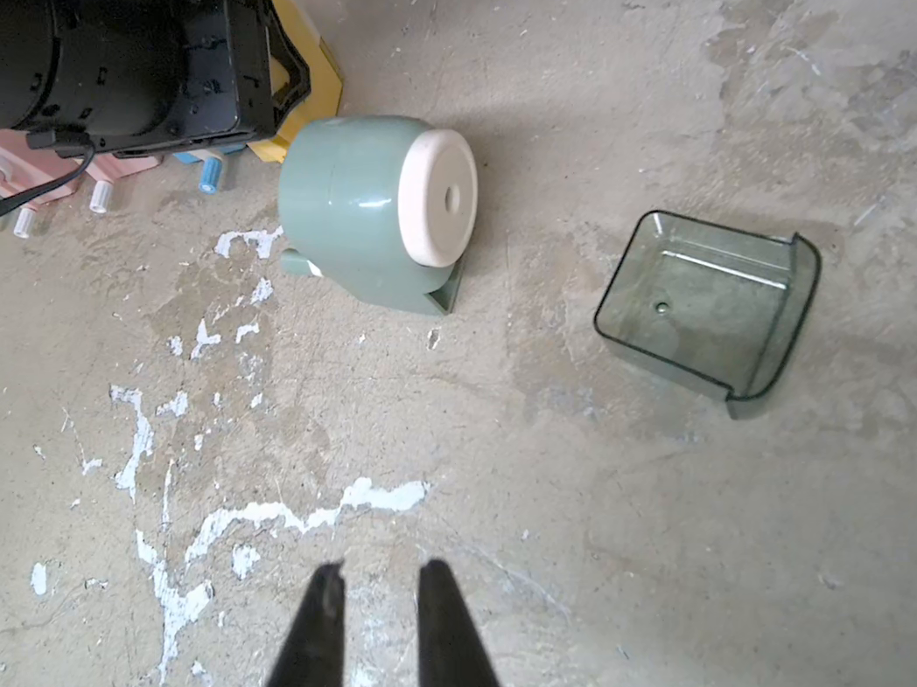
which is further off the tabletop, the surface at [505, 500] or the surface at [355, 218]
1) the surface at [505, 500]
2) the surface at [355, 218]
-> 2) the surface at [355, 218]
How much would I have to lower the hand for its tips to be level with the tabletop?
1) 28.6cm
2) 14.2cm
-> 2) 14.2cm
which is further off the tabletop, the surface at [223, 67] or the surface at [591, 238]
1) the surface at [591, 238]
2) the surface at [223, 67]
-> 2) the surface at [223, 67]
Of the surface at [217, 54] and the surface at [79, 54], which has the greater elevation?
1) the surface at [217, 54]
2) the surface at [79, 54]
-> 2) the surface at [79, 54]
